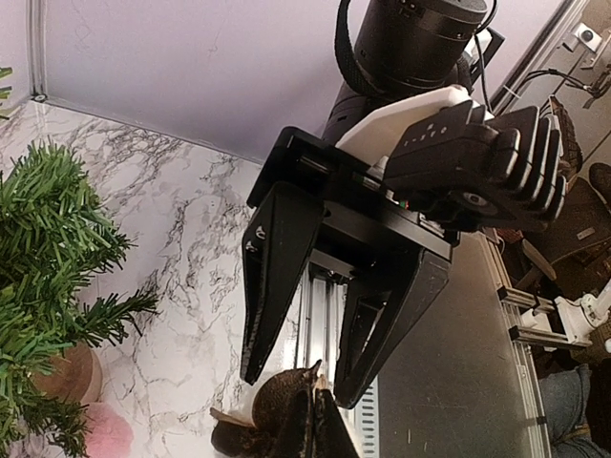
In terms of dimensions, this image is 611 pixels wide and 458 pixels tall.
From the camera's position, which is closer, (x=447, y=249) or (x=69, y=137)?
(x=447, y=249)

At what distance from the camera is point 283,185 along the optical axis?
0.12 m

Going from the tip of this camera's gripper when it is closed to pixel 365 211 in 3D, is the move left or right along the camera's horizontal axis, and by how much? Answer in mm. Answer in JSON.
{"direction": "right", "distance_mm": 21}

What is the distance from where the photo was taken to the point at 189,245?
45.7cm

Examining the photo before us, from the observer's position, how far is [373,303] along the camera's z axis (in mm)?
166

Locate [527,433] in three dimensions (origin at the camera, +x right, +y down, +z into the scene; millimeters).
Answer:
(429, 394, 456)

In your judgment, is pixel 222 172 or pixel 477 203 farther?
pixel 222 172

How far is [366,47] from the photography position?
0.496 feet

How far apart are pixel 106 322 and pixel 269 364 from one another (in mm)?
242

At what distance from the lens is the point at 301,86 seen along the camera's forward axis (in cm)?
59.3

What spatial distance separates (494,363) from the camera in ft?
1.77

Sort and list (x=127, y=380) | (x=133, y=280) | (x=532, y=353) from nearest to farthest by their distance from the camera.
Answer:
(x=127, y=380) < (x=133, y=280) < (x=532, y=353)

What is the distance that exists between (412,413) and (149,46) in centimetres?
81.6

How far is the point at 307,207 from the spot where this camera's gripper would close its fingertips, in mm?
72

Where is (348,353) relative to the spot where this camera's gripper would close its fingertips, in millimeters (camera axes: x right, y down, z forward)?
(18, 6, 61)

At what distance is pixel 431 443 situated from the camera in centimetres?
39.3

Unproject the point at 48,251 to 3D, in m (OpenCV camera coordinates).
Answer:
(-0.128, 0.008, 0.120)

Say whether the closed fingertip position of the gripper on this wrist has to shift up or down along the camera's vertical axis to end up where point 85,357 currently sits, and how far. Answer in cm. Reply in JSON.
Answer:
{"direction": "down", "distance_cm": 7.4}

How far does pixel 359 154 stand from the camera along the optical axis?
0.466 feet

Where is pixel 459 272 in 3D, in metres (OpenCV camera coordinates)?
(0.334, 0.084, 0.672)

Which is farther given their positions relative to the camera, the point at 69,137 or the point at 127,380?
the point at 69,137

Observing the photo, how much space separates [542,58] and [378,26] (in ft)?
1.91

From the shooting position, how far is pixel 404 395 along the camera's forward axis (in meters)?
0.43

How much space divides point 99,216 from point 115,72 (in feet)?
2.06

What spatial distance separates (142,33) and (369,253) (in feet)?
2.11

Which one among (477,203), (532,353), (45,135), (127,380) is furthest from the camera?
(532,353)

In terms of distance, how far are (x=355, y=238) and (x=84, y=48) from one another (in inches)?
29.51
